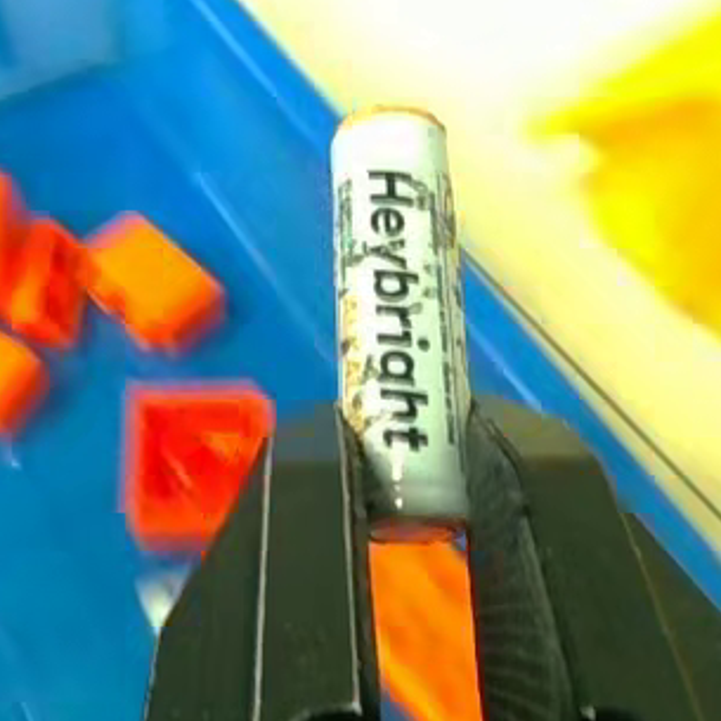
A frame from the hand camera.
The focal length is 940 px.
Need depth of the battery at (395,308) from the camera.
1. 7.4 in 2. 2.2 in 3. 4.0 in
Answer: 3
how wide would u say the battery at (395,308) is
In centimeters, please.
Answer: 1.4 cm
